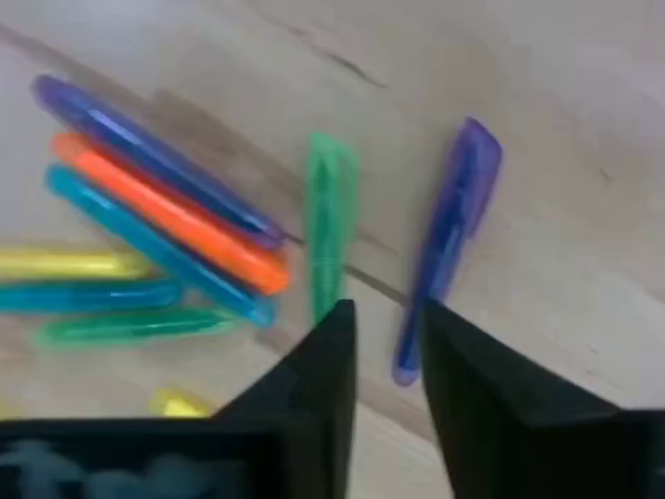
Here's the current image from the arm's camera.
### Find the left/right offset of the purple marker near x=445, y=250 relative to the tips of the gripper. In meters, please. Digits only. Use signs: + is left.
-0.017

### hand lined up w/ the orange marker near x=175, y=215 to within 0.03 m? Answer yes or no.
no

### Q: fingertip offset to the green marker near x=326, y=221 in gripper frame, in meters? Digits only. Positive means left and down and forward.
[+0.019, -0.013, +0.040]

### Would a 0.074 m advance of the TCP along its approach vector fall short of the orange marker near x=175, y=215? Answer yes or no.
no

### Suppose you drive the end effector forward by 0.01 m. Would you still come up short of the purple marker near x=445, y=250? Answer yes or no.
yes

